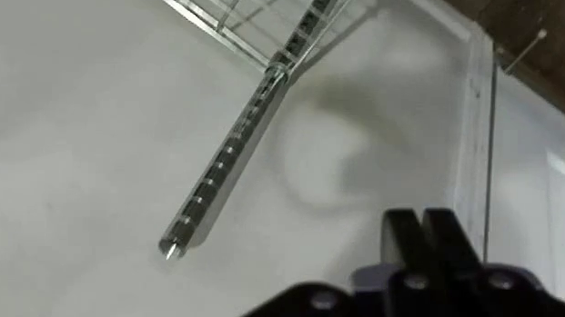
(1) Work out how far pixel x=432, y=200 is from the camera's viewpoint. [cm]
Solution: Its depth is about 71.1 cm.
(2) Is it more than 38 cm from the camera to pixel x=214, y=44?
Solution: yes
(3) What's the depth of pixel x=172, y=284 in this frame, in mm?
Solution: I'd estimate 488 mm.
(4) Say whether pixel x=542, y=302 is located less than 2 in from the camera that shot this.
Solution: no
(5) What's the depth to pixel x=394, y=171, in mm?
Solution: Depth: 711 mm.
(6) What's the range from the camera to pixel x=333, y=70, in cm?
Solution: Estimated at 77.9 cm.
